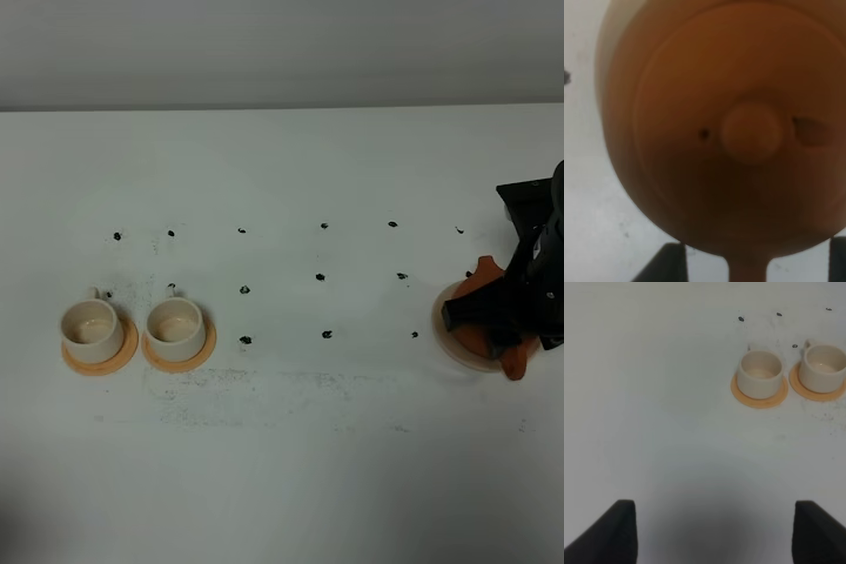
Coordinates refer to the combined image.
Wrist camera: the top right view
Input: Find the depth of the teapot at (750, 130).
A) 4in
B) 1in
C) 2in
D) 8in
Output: A)
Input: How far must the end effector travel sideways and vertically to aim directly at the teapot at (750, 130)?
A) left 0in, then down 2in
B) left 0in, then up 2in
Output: B)
